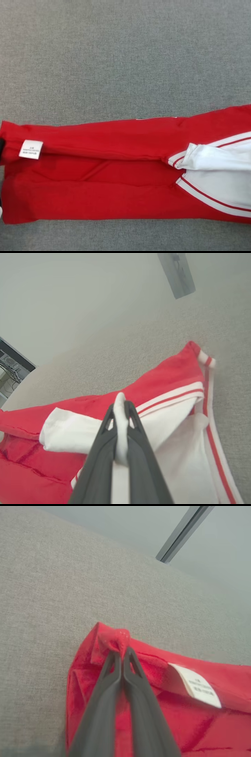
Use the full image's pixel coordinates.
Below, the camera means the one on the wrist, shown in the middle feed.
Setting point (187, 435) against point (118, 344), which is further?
point (118, 344)

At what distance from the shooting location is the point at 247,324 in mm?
210

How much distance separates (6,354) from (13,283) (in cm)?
90.2

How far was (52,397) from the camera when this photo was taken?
0.38m

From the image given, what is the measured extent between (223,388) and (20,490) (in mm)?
279

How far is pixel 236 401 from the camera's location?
0.503 ft

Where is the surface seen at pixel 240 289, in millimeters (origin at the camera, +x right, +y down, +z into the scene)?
(175, -135, 273)

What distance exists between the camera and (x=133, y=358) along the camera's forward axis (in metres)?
0.29

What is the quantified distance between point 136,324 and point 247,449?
336 millimetres

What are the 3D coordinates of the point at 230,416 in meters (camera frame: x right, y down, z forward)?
(0.090, 0.033, 0.148)

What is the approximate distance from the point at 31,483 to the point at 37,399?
26.6cm

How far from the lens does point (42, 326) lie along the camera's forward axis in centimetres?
89.0

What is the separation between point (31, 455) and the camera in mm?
261

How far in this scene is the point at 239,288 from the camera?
0.28m

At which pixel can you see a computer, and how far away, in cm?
(1,354), 143.3 cm

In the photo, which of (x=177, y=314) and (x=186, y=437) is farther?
(x=177, y=314)

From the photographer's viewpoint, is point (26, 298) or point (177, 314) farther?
point (26, 298)

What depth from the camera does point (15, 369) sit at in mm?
1499
